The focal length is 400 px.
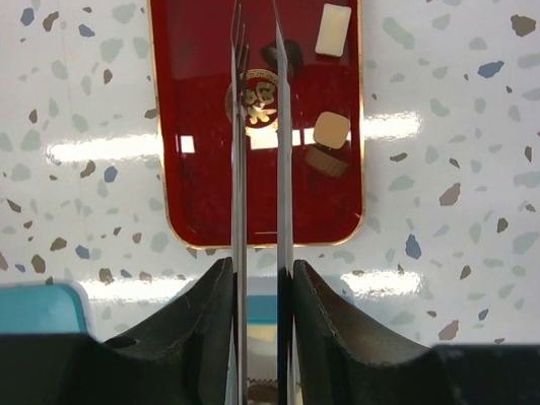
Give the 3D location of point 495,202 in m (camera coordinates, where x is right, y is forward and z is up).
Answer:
(0.187, 0.330, 0.000)

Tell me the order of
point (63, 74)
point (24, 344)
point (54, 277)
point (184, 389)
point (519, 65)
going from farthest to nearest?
point (54, 277)
point (63, 74)
point (519, 65)
point (184, 389)
point (24, 344)

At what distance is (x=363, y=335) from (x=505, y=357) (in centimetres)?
4.7

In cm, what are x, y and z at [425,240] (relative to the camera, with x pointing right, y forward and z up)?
(13.3, 34.0, -3.2)

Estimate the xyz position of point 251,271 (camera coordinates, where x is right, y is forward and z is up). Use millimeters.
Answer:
(-17, 360, -63)

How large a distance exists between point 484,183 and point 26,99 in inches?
16.16

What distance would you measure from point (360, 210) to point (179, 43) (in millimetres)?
208

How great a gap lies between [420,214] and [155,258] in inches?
9.44

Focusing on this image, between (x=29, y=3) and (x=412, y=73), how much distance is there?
338 mm

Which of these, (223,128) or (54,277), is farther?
(54,277)

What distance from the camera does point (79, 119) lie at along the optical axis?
1.194ft

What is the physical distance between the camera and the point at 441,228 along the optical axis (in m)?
0.337

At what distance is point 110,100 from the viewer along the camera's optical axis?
0.359 m

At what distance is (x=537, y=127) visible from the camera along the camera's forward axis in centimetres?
32.0

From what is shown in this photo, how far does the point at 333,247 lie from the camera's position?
35.0cm

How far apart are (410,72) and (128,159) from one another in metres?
0.253

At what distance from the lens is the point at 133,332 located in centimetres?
8.0

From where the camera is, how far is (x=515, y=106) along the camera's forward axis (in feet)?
1.052

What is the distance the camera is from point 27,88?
36.6cm

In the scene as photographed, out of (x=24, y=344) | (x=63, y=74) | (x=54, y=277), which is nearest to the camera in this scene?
(x=24, y=344)

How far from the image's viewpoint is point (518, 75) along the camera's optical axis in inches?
12.52

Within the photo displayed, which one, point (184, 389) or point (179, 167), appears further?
point (179, 167)

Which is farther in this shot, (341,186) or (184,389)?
(341,186)
